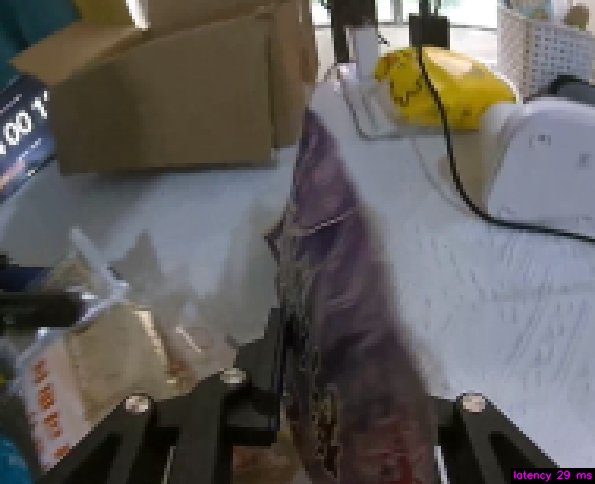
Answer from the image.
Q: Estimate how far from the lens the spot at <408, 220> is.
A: The estimated depth of the spot at <408, 220> from the camera is 20.1 cm.
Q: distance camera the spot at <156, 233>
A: The spot at <156, 233> is at a depth of 24.1 cm.
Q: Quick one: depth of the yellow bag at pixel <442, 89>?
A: Seen from the camera, the yellow bag at pixel <442, 89> lies at a depth of 19.5 cm.
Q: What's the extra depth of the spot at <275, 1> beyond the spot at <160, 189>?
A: The depth gap between the spot at <160, 189> and the farther spot at <275, 1> is 6.9 cm.
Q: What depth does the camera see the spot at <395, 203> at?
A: In camera coordinates, the spot at <395, 203> has a depth of 21.2 cm.
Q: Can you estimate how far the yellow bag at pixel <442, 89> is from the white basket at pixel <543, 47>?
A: Taking depth into account, the white basket at pixel <543, 47> and the yellow bag at pixel <442, 89> are 14.8 cm apart.
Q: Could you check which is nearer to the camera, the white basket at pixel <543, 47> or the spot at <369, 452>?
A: Looking at the white basket at pixel <543, 47> and the spot at <369, 452>, the camera sits closer to the spot at <369, 452>.
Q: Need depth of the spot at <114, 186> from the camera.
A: The depth at the spot at <114, 186> is 30.5 cm.
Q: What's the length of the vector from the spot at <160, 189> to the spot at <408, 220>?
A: The 3D distance between the spot at <160, 189> and the spot at <408, 220> comes to 22.3 cm.
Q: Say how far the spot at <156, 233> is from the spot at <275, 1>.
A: The spot at <275, 1> lies at a distance from the spot at <156, 233> of about 35.8 cm.
